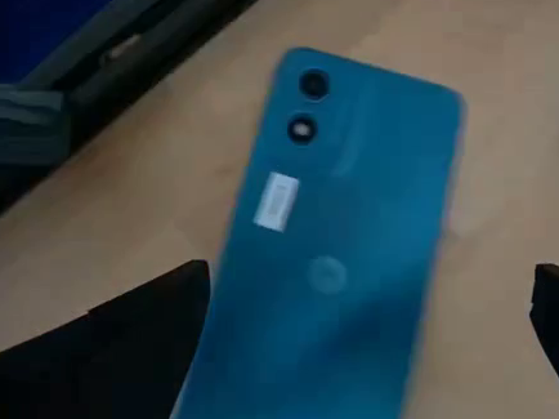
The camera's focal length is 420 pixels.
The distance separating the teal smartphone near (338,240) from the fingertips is 0.04 m.
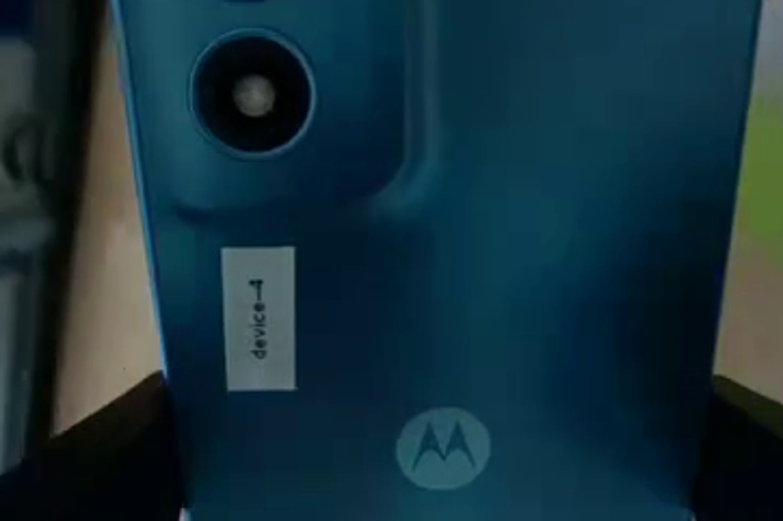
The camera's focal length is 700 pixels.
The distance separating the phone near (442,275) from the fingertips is 0.03 m.
